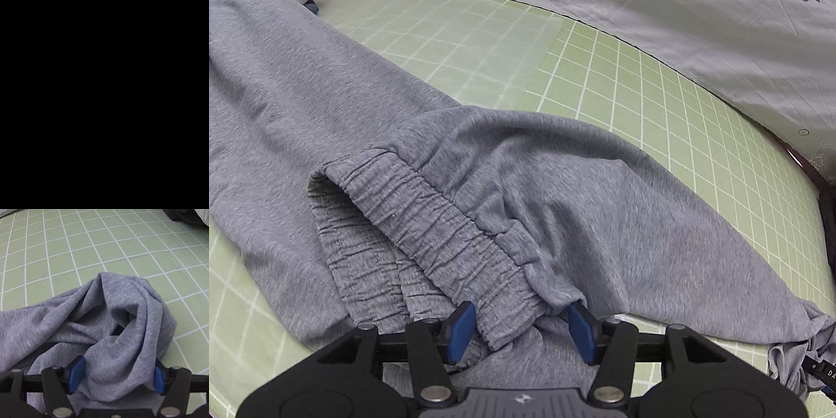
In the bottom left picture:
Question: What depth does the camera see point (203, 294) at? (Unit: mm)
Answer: 222 mm

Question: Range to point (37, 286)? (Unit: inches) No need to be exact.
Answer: 9 in

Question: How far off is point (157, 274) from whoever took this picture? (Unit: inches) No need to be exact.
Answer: 10 in

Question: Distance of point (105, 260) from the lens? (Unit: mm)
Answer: 262 mm

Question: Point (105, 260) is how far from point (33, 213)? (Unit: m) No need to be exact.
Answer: 0.27 m

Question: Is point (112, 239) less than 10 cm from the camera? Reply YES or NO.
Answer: NO

